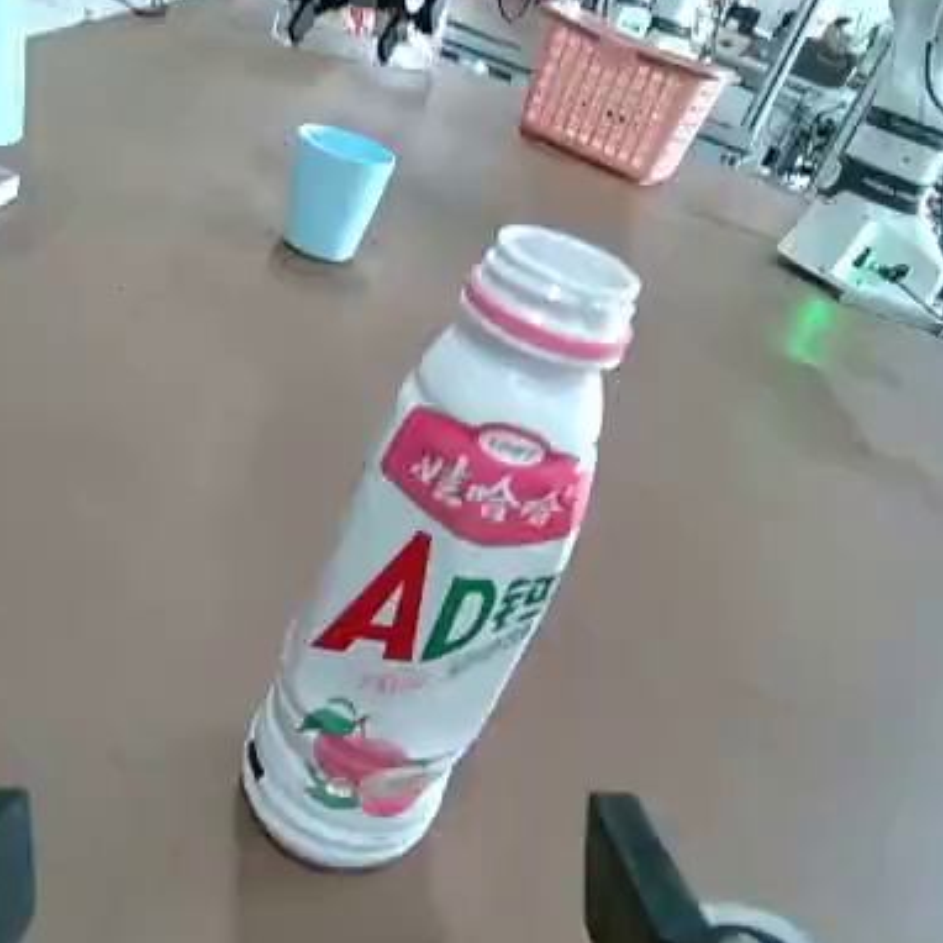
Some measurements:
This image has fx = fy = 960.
Depth to the bottle at <408, 640>, please.
A) 0.12 metres B) 0.25 metres C) 0.53 metres
B
With a tolerance of 0.03 metres, is the gripper pointed at the bottle at <408, 640>?
A) Yes B) No
A
